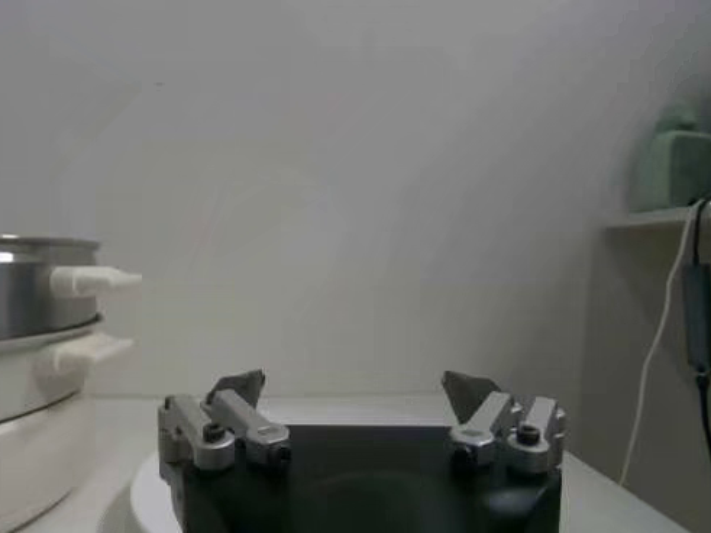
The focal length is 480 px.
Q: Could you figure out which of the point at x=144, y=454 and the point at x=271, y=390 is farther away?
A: The point at x=271, y=390.
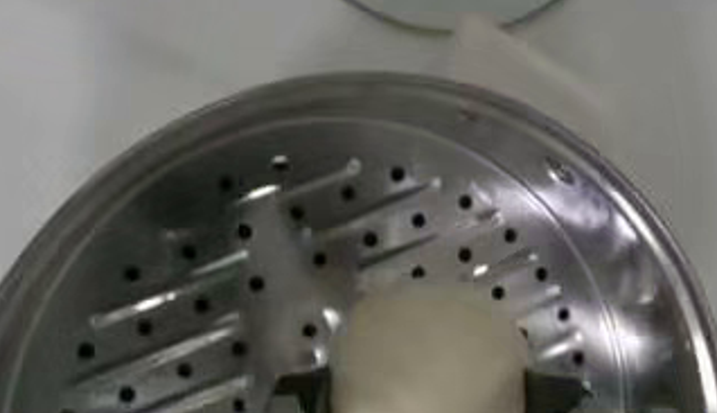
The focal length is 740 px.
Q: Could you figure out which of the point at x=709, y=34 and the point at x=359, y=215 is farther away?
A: The point at x=709, y=34.
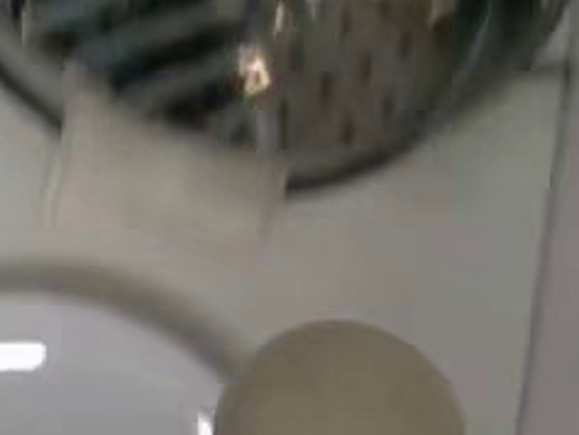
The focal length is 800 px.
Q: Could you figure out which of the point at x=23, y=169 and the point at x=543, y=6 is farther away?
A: The point at x=23, y=169.
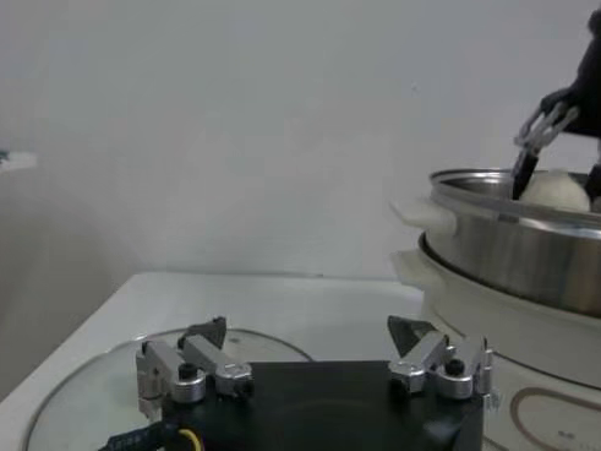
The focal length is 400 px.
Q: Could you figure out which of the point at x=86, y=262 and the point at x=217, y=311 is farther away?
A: The point at x=86, y=262.
